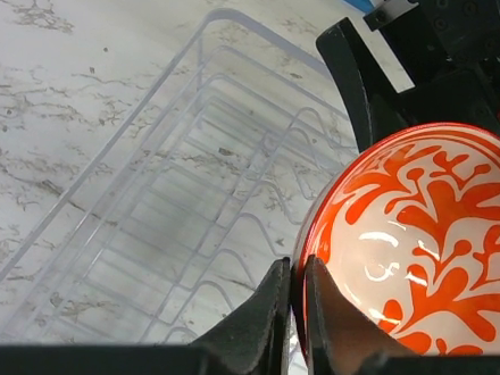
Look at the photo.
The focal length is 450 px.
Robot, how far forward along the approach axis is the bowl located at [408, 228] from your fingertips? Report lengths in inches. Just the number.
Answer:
1.3
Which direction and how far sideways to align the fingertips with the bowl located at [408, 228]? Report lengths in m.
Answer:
right by 0.046
